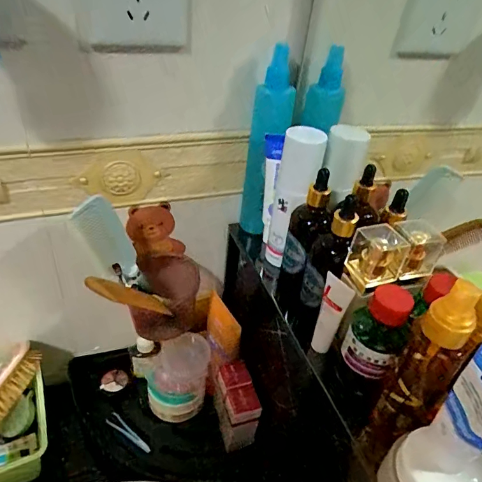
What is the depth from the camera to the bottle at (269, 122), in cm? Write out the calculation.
Edges: (282, 43), (255, 235)
True size parallel to the image plane ~ 21.0 cm
Size in the image = sqrt((282 - 255)**2 + (235 - 43)**2) = 194 px
Focal length ~ 420 px
Depth = focal length * true size / size in the image = 420 * 21.0 / 194 = 45.5 cm
